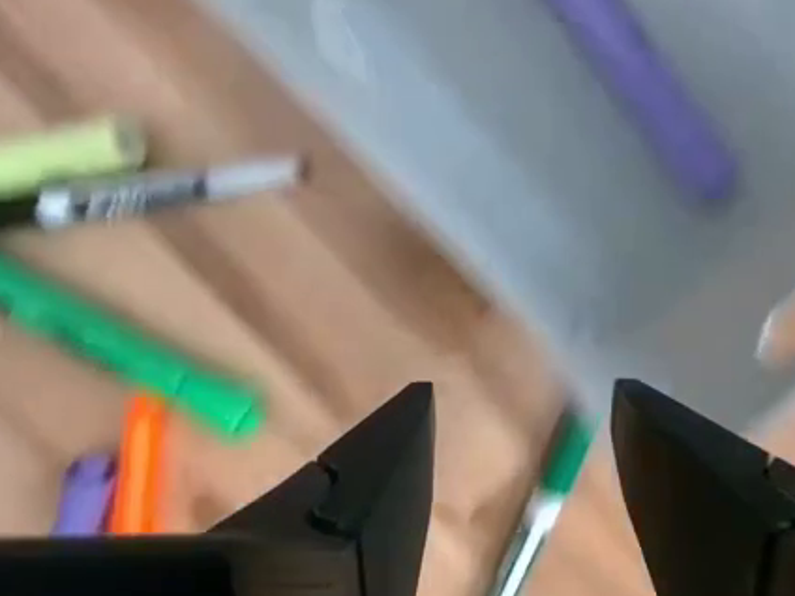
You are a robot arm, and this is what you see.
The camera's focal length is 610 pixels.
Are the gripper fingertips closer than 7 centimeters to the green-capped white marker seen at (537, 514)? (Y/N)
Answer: N
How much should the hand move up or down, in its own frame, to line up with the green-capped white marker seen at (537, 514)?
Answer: 8.8 centimeters down
